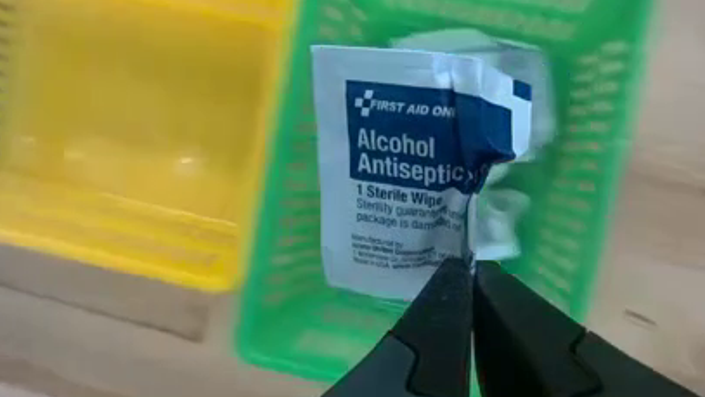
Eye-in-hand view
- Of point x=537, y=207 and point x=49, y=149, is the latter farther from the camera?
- Yes.
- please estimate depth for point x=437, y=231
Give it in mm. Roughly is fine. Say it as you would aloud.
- One hundred nine millimetres.
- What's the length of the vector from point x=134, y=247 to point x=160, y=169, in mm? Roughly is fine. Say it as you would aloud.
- Fifty-three millimetres.
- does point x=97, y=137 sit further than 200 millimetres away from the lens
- Yes.
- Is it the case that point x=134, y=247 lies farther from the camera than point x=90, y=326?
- No.
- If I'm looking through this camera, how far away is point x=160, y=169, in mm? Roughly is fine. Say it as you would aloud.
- Two hundred sixty-one millimetres.
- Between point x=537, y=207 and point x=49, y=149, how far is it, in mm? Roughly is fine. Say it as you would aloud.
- Two hundred seventeen millimetres.
